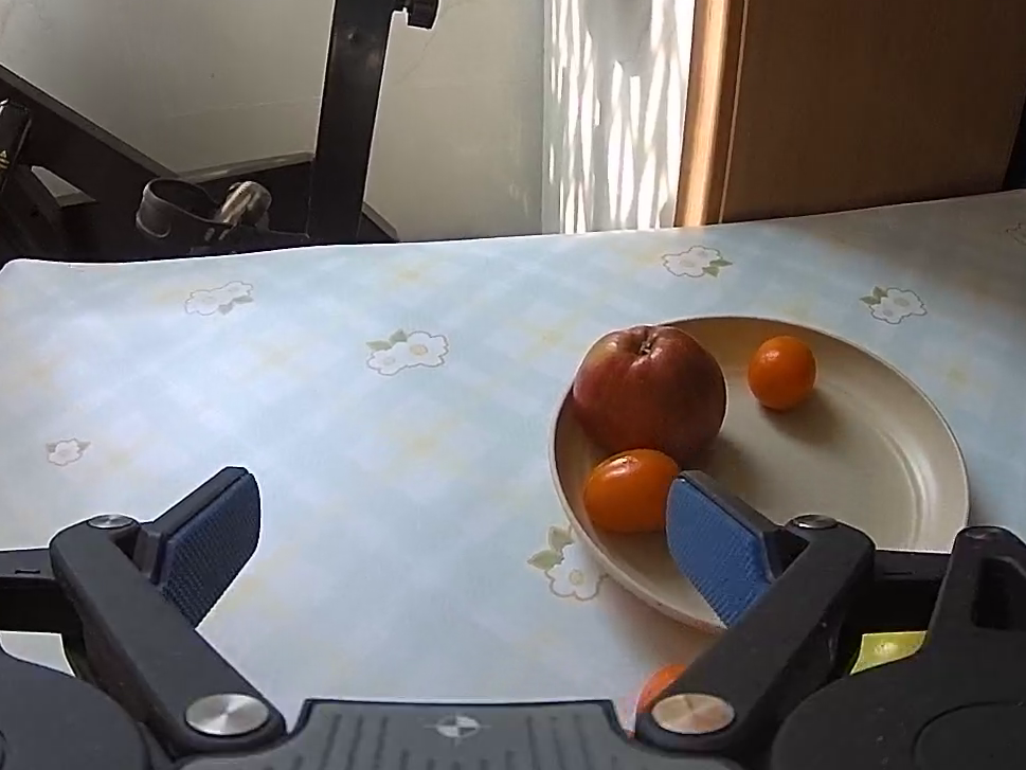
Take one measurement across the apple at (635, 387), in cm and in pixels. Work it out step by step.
Physical span: about 6.9 cm
Endpoints: (576, 374), (725, 407)
Span in the image = sqrt((725 - 576)^2 + (407 - 374)^2) = 153 px
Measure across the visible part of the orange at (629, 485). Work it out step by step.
Physical span: about 3.6 cm
Endpoints: (616, 532), (640, 449)
Span in the image = sqrt((640 - 616)^2 + (532 - 449)^2) = 86 px
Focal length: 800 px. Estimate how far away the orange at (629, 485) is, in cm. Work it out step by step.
Depth = focal length * physical span / span in the image = 800 * 3.6 / 86 = 33.5 cm
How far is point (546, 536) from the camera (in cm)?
32.9
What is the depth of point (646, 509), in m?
0.307
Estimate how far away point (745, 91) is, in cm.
52.8
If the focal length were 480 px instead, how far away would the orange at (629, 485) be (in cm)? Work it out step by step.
Depth = focal length * physical span / span in the image = 480 * 3.6 / 86 = 20.1 cm
